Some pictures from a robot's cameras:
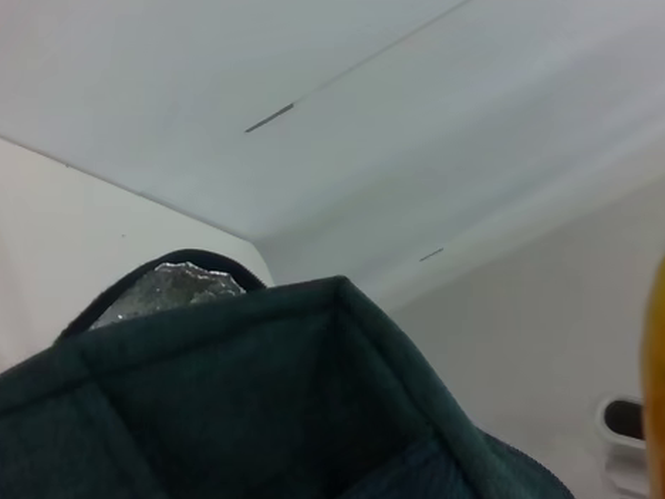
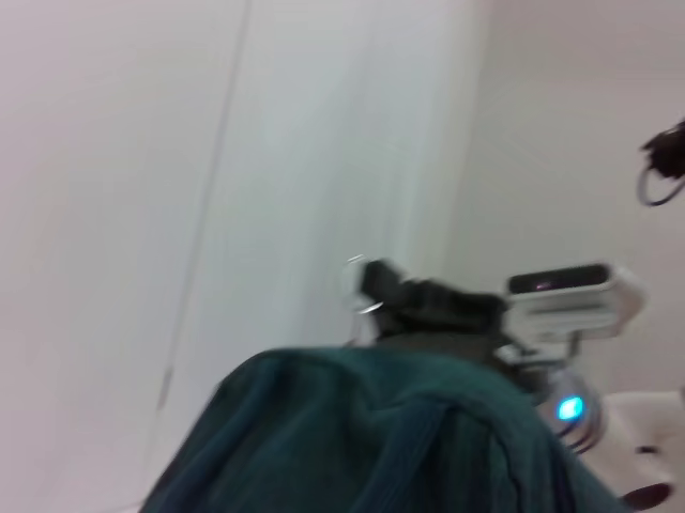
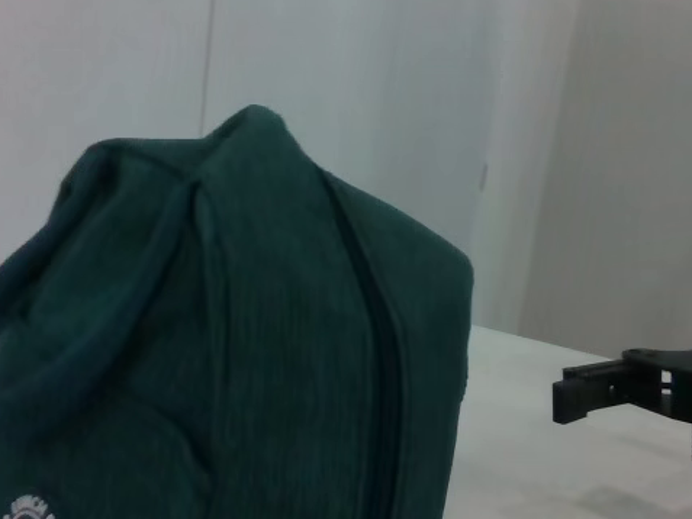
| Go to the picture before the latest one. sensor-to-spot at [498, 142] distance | 146.8 cm |
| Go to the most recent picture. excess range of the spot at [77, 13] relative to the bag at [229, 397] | 31.0 cm |
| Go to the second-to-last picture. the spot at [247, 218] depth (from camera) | 72.2 cm |
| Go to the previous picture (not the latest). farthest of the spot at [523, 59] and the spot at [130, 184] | the spot at [523, 59] |
